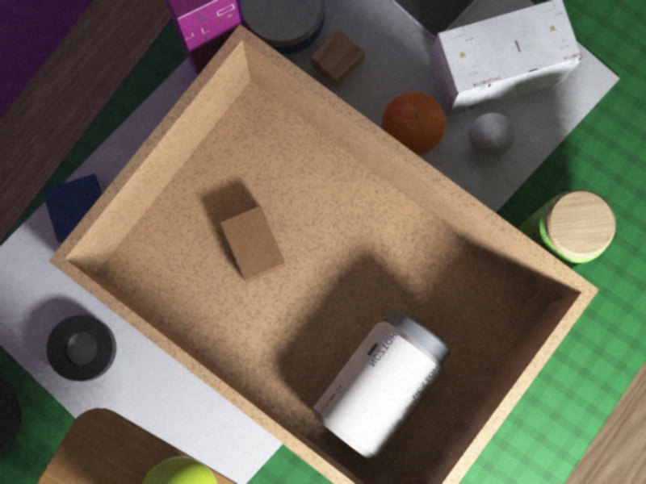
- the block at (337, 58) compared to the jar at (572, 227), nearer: jar
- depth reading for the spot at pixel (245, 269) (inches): 37.2
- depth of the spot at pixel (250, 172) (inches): 38.7
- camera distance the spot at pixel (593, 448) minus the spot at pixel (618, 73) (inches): 23.1
